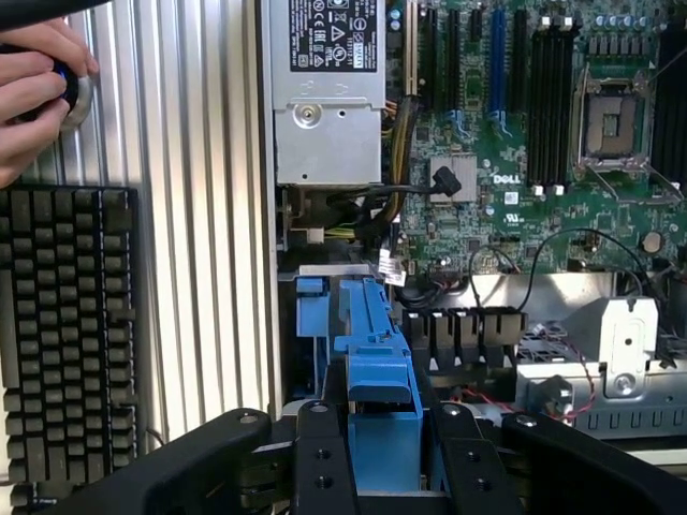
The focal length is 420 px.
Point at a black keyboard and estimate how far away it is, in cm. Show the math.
Location: (68, 241)
Edges: (68, 188), (68, 482)
Size in the image = 482 − 188 = 294 px
Actual size ≈ 29.1 cm
Distance from the camera = focal length × actual size ÷ size in the image = 420 × 29.1 ÷ 294 = 41.6 cm
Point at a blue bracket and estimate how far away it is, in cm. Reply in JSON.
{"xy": [384, 445], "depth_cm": 11.2}
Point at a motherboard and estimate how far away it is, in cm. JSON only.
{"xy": [554, 101], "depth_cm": 39.9}
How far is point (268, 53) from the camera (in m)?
0.240
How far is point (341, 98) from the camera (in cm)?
24.7
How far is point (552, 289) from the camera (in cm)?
44.1
